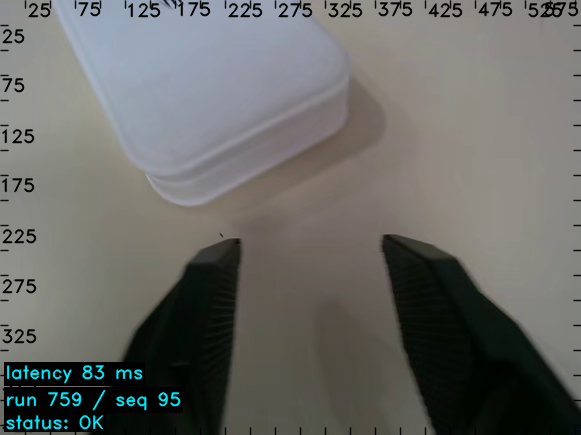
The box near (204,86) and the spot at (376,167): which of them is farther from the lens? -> the spot at (376,167)
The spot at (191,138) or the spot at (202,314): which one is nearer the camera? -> the spot at (202,314)
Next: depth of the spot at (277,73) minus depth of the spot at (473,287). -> around 5.2 cm
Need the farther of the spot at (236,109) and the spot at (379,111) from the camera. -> the spot at (379,111)
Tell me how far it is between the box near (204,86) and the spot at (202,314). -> around 8.3 cm
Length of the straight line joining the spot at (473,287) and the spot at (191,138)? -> around 8.9 cm
